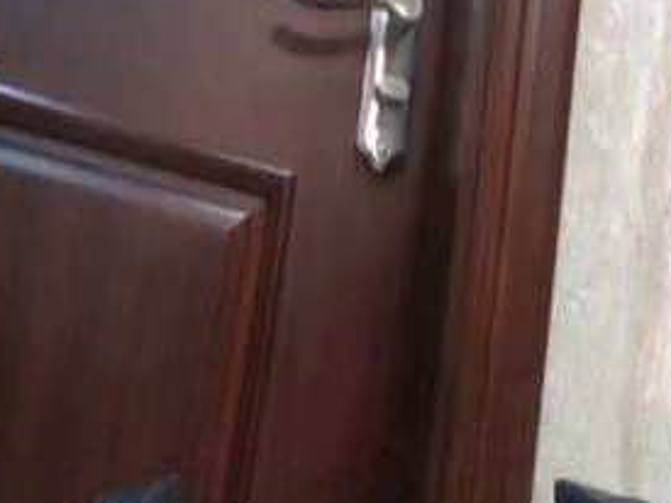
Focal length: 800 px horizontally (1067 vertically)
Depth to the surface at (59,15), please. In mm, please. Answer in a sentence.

The surface at (59,15) has a depth from the camera of 645 mm.

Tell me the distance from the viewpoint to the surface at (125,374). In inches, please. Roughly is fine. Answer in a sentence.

The z-distance from the camera to the surface at (125,374) is 25 in.

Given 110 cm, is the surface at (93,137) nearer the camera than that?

Yes.

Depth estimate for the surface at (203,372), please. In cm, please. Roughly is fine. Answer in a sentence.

In camera coordinates, the surface at (203,372) has a depth of 64 cm.

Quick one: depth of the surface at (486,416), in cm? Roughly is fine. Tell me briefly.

The depth of the surface at (486,416) is 56 cm.

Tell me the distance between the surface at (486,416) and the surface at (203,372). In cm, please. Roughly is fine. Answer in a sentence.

The vector from the surface at (486,416) to the surface at (203,372) has a length of 23 cm.

